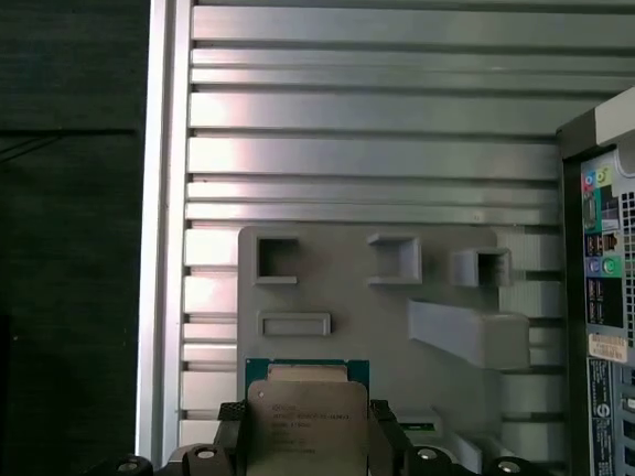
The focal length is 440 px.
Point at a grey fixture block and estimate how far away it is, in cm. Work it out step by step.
Pixel: (492, 341)
Edges: (465, 361), (472, 308)
Span in the image = sqrt((472 - 465)**2 + (361 - 308)**2) = 53 px
True span ~ 2.9 cm
Depth = focal length * true span / span in the image = 440 * 2.9 / 53 = 24.1 cm
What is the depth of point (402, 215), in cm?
37.4
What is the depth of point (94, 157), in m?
1.23
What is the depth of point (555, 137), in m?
0.38
